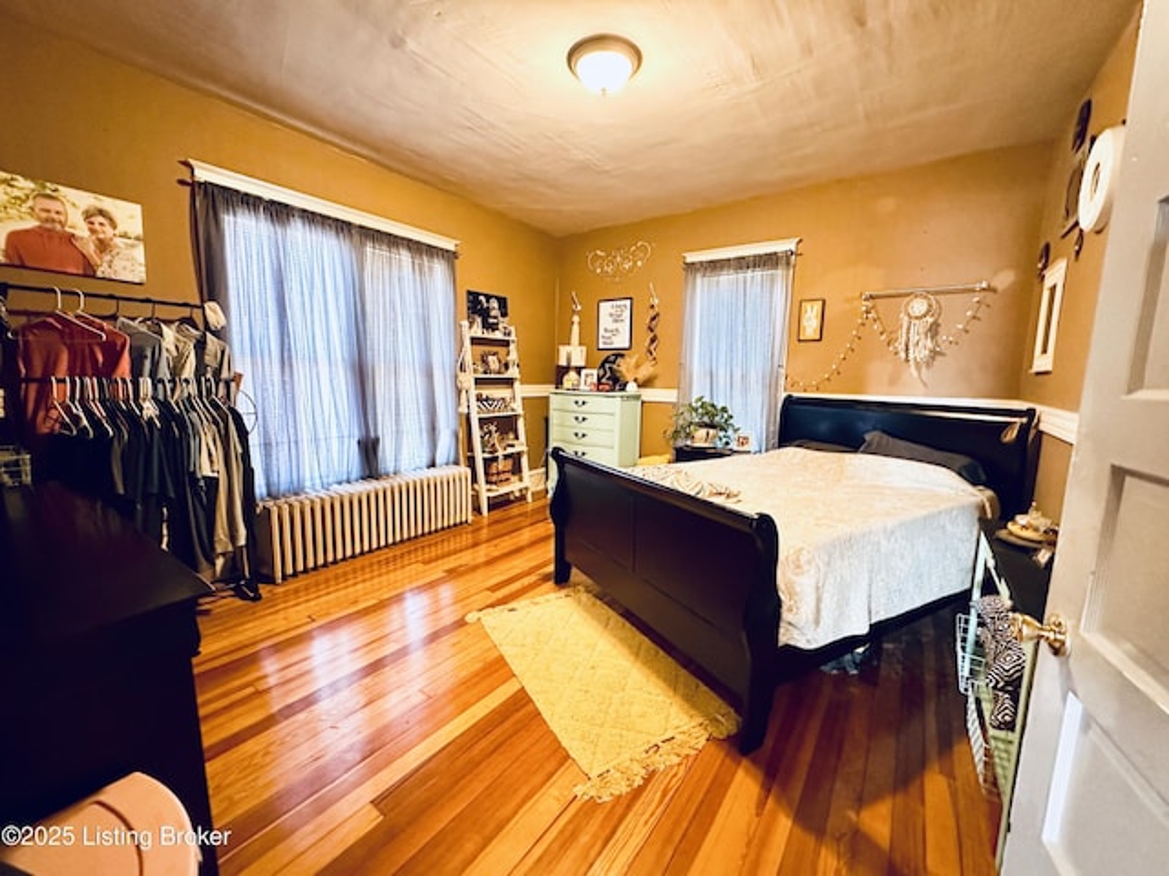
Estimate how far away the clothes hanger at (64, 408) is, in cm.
199.1
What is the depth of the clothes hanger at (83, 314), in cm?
210.4
